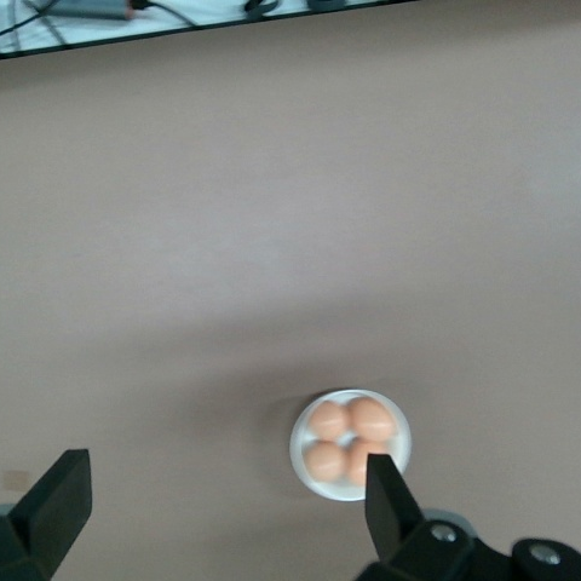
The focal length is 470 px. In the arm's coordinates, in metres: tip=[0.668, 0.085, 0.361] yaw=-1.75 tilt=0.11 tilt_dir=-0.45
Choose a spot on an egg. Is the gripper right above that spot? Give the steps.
Egg: at (374, 424)
Where the gripper would land: (241, 343)
Gap right in the picture ≈ 0.137 m
Gap up in the picture ≈ -0.081 m
Picture right, in the arm's axes = (cos(yaw), sin(yaw)) = (cos(-1.75), sin(-1.75)) = (-0.178, -0.984)
Picture up, in the arm's axes = (-sin(yaw), cos(yaw)) = (0.984, -0.178)
Move = gap right * picture right + gap up * picture up = 0.137 * (-0.178, -0.984) + (-0.081) * (0.984, -0.178) = (-0.104, -0.120) m
Goal = tip + move = (0.668, 0.085) + (-0.104, -0.120) = (0.564, -0.035) m
Length of the move = sqrt((-0.104)^2 + (-0.120)^2) = 0.159 m
Lined up (within 0.02 m)? 0.159 >= 0.02, so no
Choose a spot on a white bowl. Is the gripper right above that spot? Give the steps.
White bowl: at (345, 490)
Where the gripper would land: (241, 343)
Gap right in the picture ≈ 0.108 m
Gap up in the picture ≈ -0.155 m
Picture right, in the arm's axes = (cos(yaw), sin(yaw)) = (cos(-1.75), sin(-1.75)) = (-0.178, -0.984)
Picture up, in the arm's axes = (-sin(yaw), cos(yaw)) = (0.984, -0.178)
Move = gap right * picture right + gap up * picture up = 0.108 * (-0.178, -0.984) + (-0.155) * (0.984, -0.178) = (-0.172, -0.079) m
Goal = tip + move = (0.668, 0.085) + (-0.172, -0.079) = (0.496, 0.006) m
Length of the move = sqrt((-0.172)^2 + (-0.079)^2) = 0.189 m
Lined up (within 0.02 m)? 0.189 >= 0.02, so no
